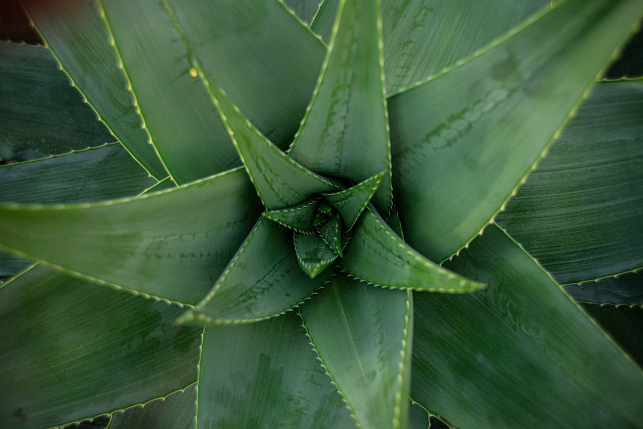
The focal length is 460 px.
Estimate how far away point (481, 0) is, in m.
0.404
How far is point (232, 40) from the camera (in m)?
0.348
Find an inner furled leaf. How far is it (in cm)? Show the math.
Position in the image: (258, 280)
Edges: (183, 320), (326, 246)
Apparent size = √((326 − 183)² + (320 − 246)²) = 161 px
True size ≈ 12.0 cm
Depth = focal length × true size / apparent size = 460 × 12.0 / 161 = 34.3 cm
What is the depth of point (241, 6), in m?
0.343
